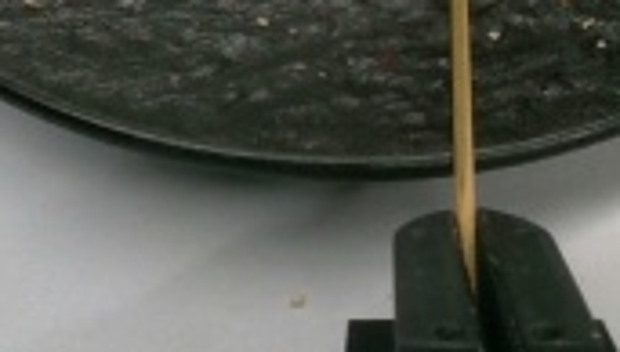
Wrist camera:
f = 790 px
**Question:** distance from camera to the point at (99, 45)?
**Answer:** approx. 0.124 meters

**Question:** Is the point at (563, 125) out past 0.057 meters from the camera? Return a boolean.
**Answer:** true

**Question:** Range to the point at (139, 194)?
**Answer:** approx. 0.134 meters

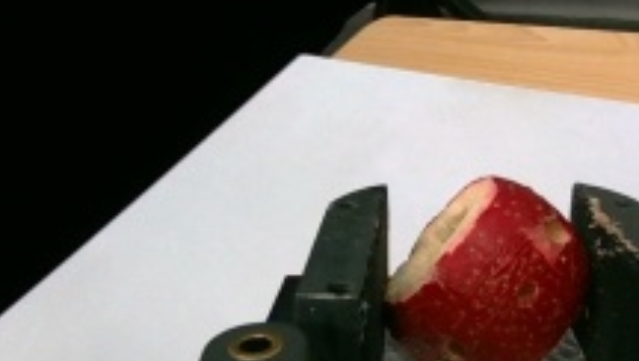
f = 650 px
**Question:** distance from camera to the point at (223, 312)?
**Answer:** approx. 0.402 meters

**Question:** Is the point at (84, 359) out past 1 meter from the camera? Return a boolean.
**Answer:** false

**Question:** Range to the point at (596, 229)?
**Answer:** approx. 0.082 meters

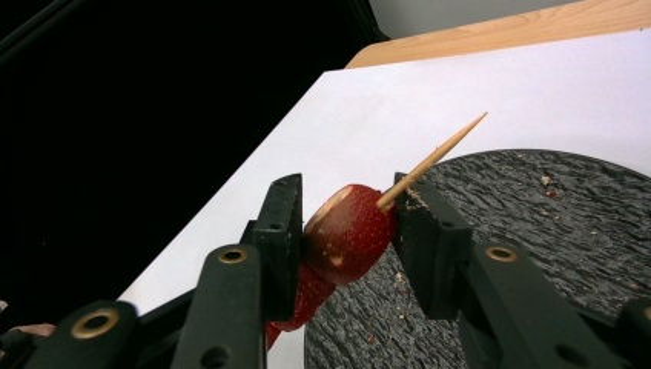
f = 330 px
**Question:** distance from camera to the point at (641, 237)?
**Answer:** approx. 0.149 meters

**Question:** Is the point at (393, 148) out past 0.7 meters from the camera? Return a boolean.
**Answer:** false

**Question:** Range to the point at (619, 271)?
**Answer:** approx. 0.148 meters

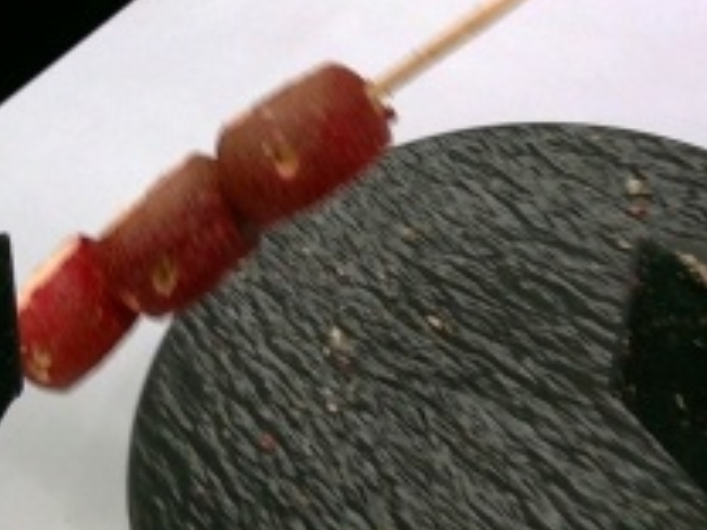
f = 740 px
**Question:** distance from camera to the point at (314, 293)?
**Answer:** approx. 0.261 meters

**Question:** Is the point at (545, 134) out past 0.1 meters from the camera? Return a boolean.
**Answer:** true

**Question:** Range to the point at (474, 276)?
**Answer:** approx. 0.248 meters

